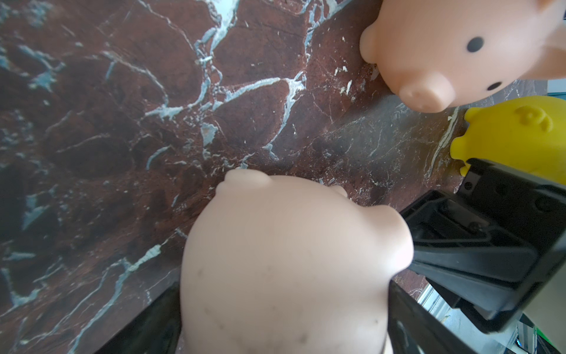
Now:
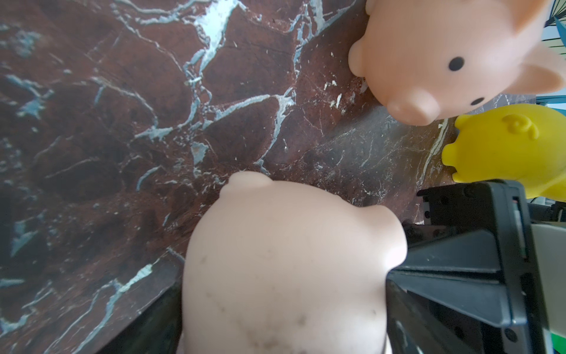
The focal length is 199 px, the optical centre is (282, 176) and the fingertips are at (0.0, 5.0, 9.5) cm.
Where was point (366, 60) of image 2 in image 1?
[379, 44]
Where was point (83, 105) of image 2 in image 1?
[94, 80]
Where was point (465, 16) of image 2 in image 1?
out of view
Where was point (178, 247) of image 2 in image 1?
[187, 229]
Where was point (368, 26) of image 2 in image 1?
[382, 10]
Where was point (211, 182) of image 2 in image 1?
[220, 165]
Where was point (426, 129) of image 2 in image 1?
[436, 121]
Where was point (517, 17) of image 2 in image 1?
out of view
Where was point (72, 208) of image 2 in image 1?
[82, 184]
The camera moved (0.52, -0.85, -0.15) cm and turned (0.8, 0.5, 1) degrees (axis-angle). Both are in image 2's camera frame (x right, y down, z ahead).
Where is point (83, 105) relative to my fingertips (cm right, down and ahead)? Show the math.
Same point in image 1: (94, 80)
Lens distortion: small
With the camera's turn undone = (94, 80) rotated by (-0.8, -0.5, -1) degrees = (90, 86)
Disparity in y = 86 - 105 = -19 px
Pixels from centre = 86 - 176 = -90 px
Depth = (focal length × move down - pixels from centre × move ahead) / disparity = (199 × (-0.85) - (-90) × (-0.15)) / (-19) = (-169.15 - 13.5) / (-19) = -182.65 / (-19) = 9.6 cm
Right of the camera ≈ -9.6 cm
Down from the camera ≈ -3.2 cm
From the fingertips = (right, down, depth) - fingertips = (-9.6, -3.2, 9.6) - (0.0, 5.0, 9.5) = (-9.6, -8.2, 0.1) cm
Between the fingers? no
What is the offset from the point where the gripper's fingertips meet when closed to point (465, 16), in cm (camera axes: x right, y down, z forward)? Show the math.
Same point in image 1: out of view, so can't triangulate
Estimated depth ≈ 10.4 cm
Right of the camera ≈ 9.6 cm
Down from the camera ≈ -7.9 cm
From the fingertips = (right, down, depth) - fingertips = (9.6, -7.9, 10.4) - (0.0, 5.0, 9.5) = (9.6, -12.9, 0.9) cm
Between the fingers? no
